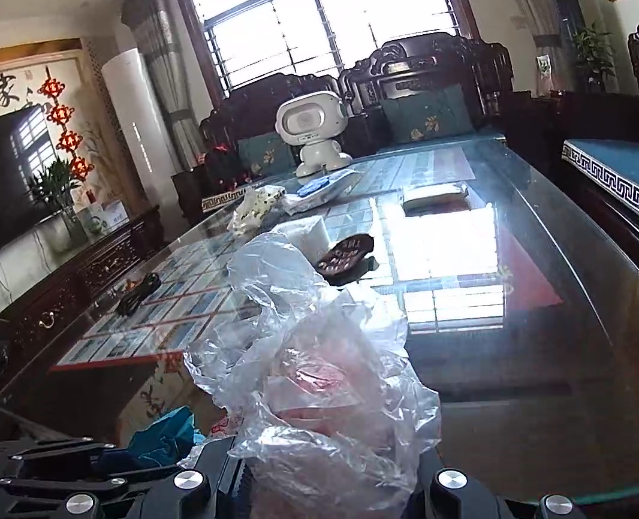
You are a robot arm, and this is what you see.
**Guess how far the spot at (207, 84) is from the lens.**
Approximately 2568 millimetres.

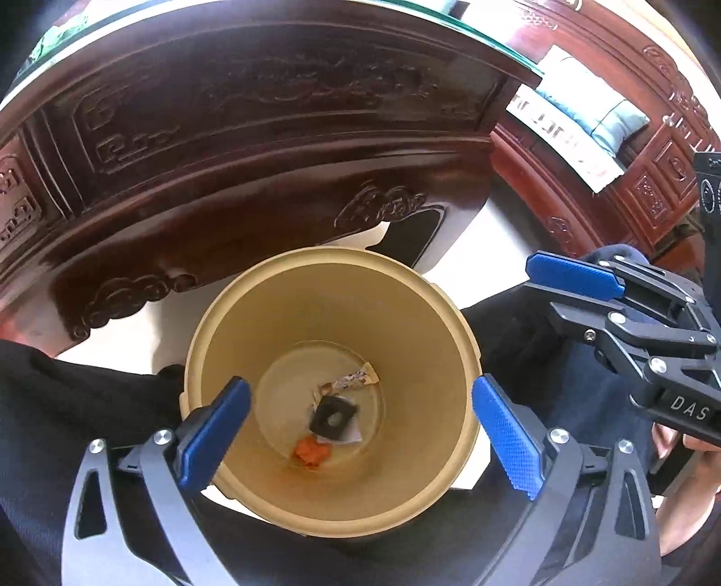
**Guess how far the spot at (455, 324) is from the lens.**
Approximately 283 millimetres.

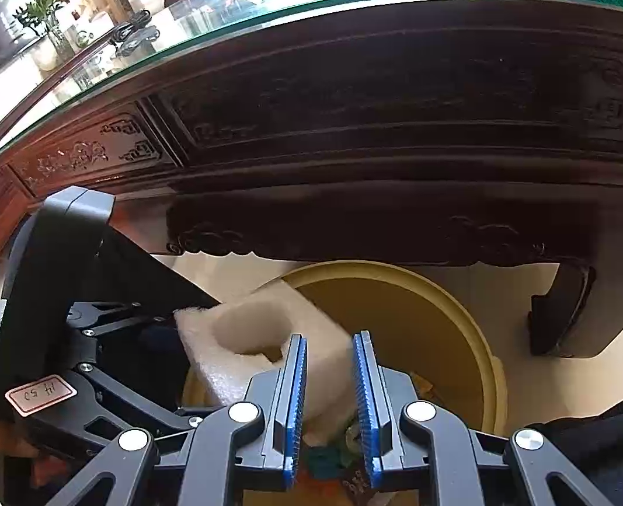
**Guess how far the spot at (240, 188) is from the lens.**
Approximately 351 millimetres.

